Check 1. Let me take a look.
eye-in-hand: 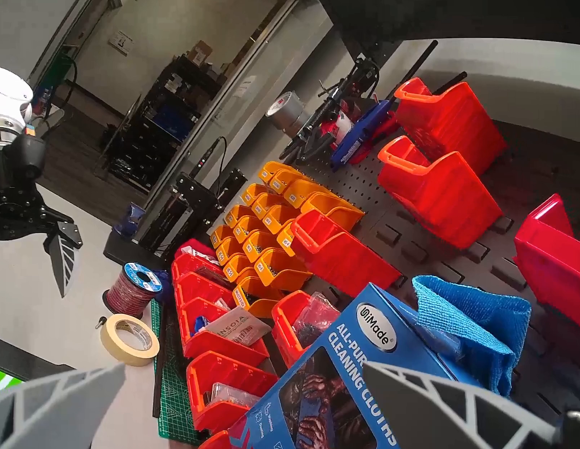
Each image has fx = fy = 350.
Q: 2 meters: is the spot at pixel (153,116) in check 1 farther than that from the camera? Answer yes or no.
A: yes
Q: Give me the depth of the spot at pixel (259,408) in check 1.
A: Somewhere near 0.349 meters.
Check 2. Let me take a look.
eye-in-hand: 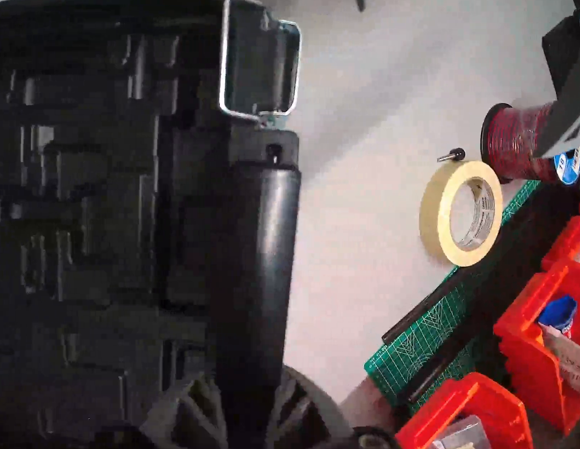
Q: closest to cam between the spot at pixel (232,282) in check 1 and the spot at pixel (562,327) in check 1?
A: That's the spot at pixel (562,327) in check 1.
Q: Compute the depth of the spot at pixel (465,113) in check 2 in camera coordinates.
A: The depth is 0.404 meters.
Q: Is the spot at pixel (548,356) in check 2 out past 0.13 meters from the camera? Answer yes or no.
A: yes
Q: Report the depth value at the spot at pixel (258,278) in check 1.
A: That's 0.744 meters.
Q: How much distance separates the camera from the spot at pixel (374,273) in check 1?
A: About 0.534 meters.
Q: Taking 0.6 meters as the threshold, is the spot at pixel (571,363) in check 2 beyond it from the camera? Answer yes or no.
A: no
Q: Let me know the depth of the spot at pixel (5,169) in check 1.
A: Estimated at 0.311 meters.
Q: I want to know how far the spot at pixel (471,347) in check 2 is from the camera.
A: The depth is 0.440 meters.
